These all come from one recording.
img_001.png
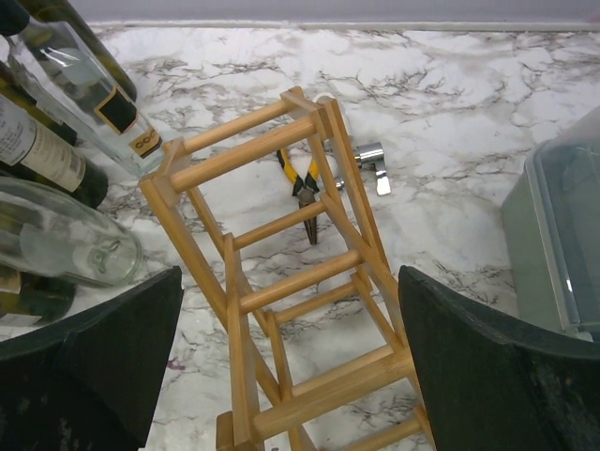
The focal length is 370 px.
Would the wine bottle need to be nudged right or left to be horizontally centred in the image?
right
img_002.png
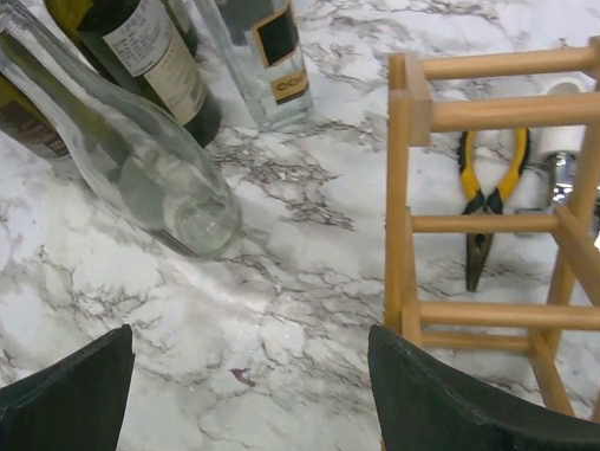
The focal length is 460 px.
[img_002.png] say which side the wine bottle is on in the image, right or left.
left
